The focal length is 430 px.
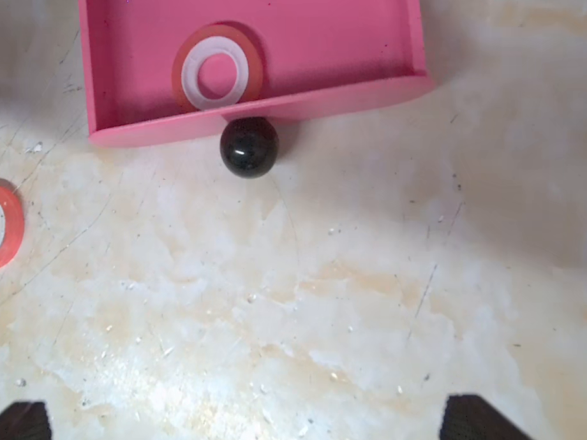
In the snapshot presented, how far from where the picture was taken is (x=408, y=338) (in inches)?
9.03

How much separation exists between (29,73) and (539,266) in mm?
324

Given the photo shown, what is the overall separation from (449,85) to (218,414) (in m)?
0.206

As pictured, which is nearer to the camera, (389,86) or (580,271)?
(389,86)

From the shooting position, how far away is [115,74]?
0.237 meters

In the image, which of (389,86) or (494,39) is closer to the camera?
(389,86)

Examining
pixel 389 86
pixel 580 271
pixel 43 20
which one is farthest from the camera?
pixel 43 20

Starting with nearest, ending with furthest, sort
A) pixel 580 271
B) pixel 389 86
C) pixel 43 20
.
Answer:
1. pixel 389 86
2. pixel 580 271
3. pixel 43 20

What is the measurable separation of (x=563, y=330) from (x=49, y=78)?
325 millimetres

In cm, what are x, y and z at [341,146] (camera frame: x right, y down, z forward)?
(2.4, -3.8, 23.8)

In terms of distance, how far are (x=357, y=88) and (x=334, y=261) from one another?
87mm

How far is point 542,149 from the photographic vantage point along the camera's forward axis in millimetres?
223

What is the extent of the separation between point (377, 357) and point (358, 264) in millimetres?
44

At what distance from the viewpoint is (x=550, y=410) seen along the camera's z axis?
0.219m

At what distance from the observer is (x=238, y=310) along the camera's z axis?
243 mm

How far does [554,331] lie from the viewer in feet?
0.720

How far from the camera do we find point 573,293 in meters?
0.219

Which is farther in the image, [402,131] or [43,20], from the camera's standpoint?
[43,20]

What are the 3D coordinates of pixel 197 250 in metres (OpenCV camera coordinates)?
(-0.057, 0.016, 0.248)

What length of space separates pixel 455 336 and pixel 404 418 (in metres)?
0.046

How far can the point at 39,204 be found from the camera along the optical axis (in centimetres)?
26.7

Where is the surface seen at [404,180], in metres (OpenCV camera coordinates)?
(0.056, -0.020, 0.232)

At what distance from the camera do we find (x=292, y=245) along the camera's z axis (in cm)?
24.0
